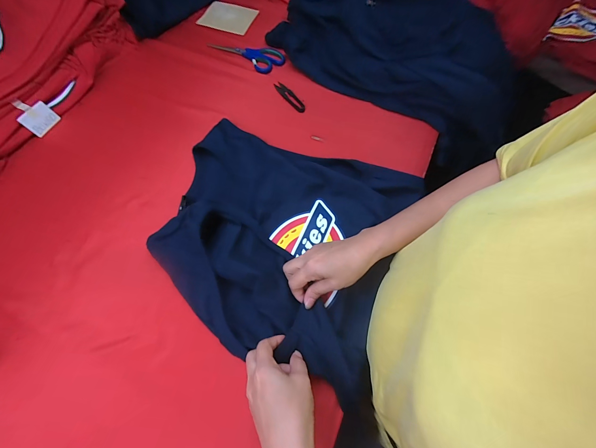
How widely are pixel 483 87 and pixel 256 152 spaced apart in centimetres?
43.7

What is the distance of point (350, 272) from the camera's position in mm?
338

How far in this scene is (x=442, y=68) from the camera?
488 mm

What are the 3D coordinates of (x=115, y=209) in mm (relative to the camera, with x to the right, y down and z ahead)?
(-309, -24, 447)

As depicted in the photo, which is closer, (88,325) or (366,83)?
(88,325)

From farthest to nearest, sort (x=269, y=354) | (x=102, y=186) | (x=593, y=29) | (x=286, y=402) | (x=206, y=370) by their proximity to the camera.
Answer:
(x=593, y=29), (x=102, y=186), (x=206, y=370), (x=269, y=354), (x=286, y=402)

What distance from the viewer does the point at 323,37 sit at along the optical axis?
56.1 centimetres

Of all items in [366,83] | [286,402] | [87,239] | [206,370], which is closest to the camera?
[286,402]

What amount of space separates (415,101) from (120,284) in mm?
614

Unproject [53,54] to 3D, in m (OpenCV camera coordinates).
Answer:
(-0.458, -0.318, 0.495)

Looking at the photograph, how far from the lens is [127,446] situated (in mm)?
313

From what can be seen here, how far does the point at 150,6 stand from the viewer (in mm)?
629

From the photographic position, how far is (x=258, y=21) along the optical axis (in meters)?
0.67

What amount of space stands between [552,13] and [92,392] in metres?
1.29

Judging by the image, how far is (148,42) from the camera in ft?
2.05

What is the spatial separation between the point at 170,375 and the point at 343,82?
61.0 centimetres

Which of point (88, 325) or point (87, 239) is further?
point (87, 239)

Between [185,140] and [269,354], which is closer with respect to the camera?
[269,354]

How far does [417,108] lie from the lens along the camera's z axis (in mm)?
527

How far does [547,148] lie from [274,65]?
0.54m

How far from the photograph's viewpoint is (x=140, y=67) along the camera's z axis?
1.959 ft

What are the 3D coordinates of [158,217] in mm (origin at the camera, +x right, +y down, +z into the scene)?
(-233, -11, 441)

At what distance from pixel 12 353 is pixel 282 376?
0.37 meters
